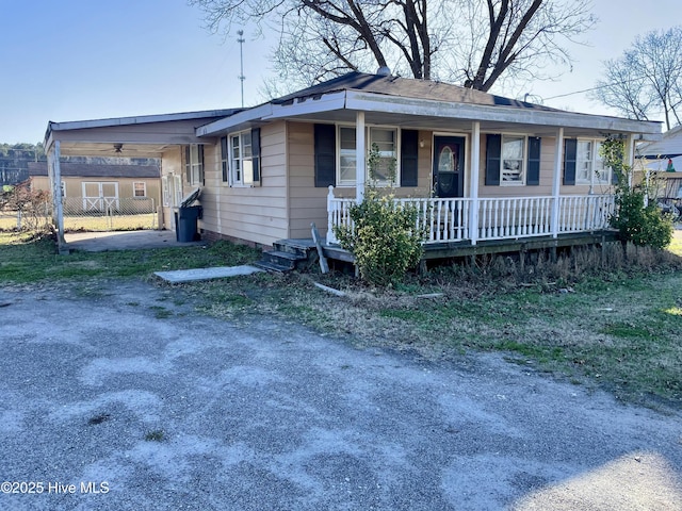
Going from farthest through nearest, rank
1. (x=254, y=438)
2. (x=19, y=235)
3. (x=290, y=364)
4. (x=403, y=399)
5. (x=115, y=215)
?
1. (x=115, y=215)
2. (x=19, y=235)
3. (x=290, y=364)
4. (x=403, y=399)
5. (x=254, y=438)

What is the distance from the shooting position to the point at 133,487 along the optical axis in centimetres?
266

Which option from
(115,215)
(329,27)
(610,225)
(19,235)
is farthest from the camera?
(115,215)

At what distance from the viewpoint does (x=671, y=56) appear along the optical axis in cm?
3734

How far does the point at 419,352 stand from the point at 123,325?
336 centimetres

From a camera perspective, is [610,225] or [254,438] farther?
[610,225]

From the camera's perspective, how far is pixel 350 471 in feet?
9.35

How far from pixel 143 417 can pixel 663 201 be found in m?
23.0

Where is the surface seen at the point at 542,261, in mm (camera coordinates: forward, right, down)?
(9836, 3857, 112)

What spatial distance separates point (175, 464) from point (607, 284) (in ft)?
25.1

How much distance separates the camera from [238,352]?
16.1ft

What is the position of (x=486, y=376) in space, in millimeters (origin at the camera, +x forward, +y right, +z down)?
(4352, 1229, 1022)

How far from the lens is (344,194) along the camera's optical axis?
9.97 meters

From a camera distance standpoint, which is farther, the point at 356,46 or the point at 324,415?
the point at 356,46

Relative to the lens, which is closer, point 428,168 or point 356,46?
point 428,168

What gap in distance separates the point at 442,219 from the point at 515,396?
6539 millimetres

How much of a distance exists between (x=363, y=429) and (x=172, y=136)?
1045 centimetres

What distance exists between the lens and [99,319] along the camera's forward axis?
6102mm

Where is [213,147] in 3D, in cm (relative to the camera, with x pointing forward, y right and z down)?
(1277, -316, -268)

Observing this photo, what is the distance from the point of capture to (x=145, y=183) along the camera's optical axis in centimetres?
3544

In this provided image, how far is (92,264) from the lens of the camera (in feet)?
33.6

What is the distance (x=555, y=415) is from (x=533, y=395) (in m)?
0.36

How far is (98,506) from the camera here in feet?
8.20
